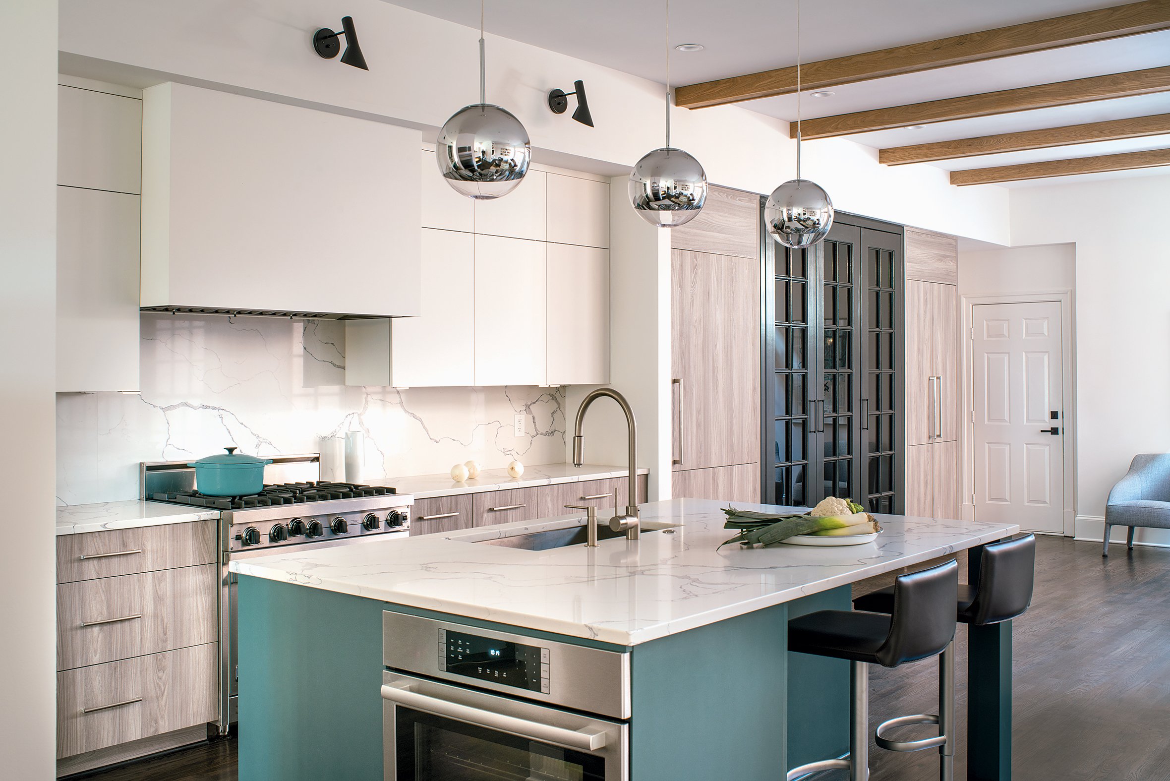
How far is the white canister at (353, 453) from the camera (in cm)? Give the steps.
Edges: (354, 430), (353, 483)
Physical span ≈ 24.1 cm
Span in pixels = √((354 − 353)² + (483 − 430)²) = 53 px
Focal length ≈ 1000 px
Depth = focal length × physical span / span in pixels = 1000 × 24.1 / 53 = 454.7 cm
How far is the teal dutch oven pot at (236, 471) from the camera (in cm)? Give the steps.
Edges: (194, 462), (271, 462)
Physical span ≈ 30.1 cm
Span in pixels = 271 − 194 = 77 px
Depth = focal length × physical span / span in pixels = 1000 × 30.1 / 77 = 390.9 cm
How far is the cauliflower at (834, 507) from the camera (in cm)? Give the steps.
Edges: (809, 513), (852, 511)
Physical span ≈ 12.8 cm
Span in pixels = √((852 − 809)² + (513 − 511)²) = 43 px
Depth = focal length × physical span / span in pixels = 1000 × 12.8 / 43 = 297.7 cm
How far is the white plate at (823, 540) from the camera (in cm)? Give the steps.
Edges: (780, 541), (875, 538)
Physical span ≈ 27.7 cm
Span in pixels = √((875 − 780)² + (541 − 538)²) = 95 px
Depth = focal length × physical span / span in pixels = 1000 × 27.7 / 95 = 291.6 cm
